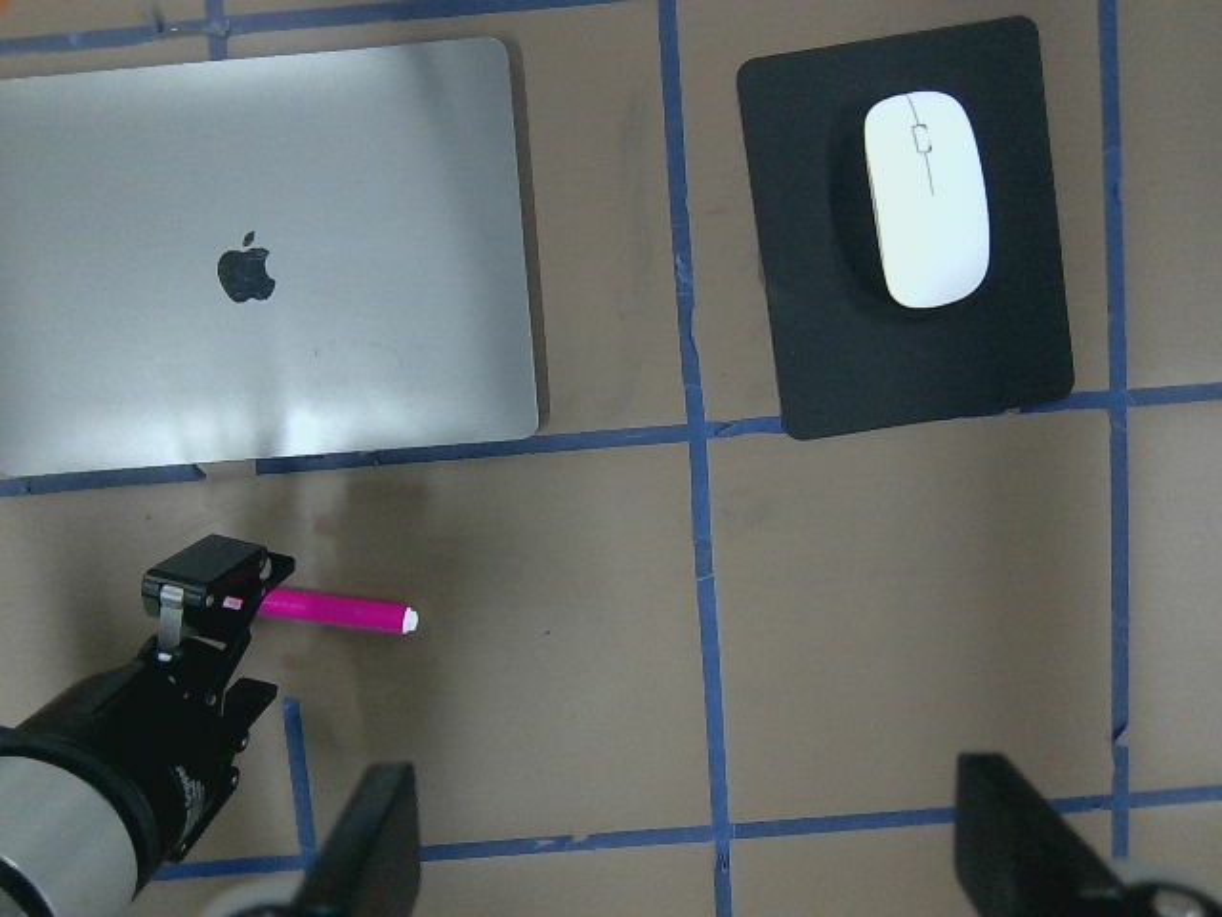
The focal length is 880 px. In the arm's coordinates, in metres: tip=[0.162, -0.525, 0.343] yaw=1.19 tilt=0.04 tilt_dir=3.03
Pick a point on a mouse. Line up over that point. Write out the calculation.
Mouse: pixel (923, 153)
Going straight down, the gripper lands at: (646, 529)
Offset right in the image ≈ 0.147 m
Offset up in the image ≈ 0.200 m
Image right, in the arm's axes = (cos(yaw), sin(yaw)) = (cos(1.19), sin(1.19)) = (0.372, 0.928)
Image up, in the arm's axes = (-sin(yaw), cos(yaw)) = (-0.928, 0.372)
Move = offset right * image right + offset up * image up = 0.147 * (0.372, 0.928) + 0.200 * (-0.928, 0.372) = (-0.131, 0.211) m
Target = tip + move = (0.162, -0.525) + (-0.131, 0.211) = (0.031, -0.314) m
Distance to move = sqrt((-0.131)^2 + 0.211^2) = 0.248 m
Already lined up (within 0.02 m)? 0.248 >= 0.02, so no
